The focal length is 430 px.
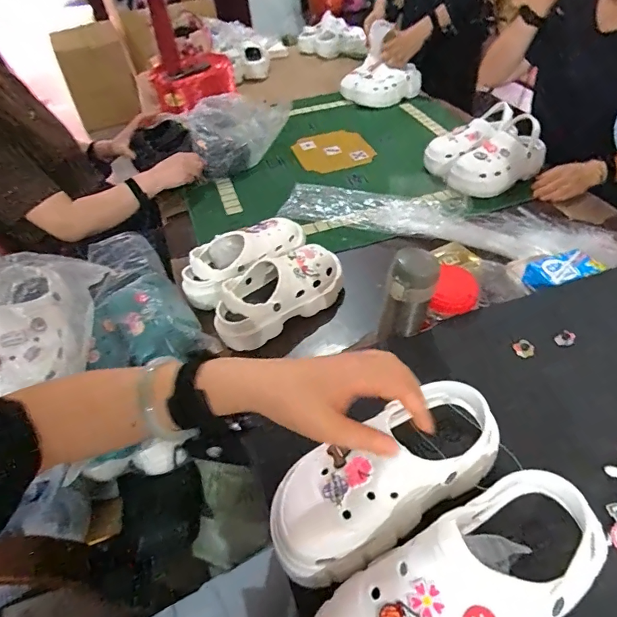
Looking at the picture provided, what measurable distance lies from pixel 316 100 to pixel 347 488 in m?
1.43

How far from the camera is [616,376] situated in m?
0.54

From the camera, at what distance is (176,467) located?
2.849 feet

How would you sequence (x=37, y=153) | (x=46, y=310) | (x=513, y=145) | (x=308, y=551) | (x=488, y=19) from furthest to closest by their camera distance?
(x=488, y=19), (x=37, y=153), (x=513, y=145), (x=46, y=310), (x=308, y=551)

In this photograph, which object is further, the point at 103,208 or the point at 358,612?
the point at 103,208

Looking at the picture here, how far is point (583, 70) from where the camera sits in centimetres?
110.4

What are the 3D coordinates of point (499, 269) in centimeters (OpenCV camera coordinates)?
(33.3, -6.8, 74.0)

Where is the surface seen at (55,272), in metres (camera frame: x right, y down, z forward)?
(-0.427, -0.061, 0.718)

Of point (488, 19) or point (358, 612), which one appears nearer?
point (358, 612)

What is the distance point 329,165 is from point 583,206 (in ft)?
2.09

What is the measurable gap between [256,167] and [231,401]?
0.99 meters

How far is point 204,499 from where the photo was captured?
2.747ft

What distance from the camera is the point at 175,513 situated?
837 millimetres

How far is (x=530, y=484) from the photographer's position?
37.2cm

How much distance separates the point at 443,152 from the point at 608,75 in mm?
470

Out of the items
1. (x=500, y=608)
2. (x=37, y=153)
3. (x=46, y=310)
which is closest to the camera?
(x=500, y=608)

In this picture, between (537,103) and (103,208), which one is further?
(537,103)

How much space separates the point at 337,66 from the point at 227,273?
5.012 ft

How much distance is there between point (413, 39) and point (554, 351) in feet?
4.15

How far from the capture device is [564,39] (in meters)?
1.09

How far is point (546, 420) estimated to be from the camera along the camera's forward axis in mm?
505

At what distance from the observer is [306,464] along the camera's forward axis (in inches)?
16.42

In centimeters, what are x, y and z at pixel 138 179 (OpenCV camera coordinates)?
(-42.1, -32.0, 105.6)
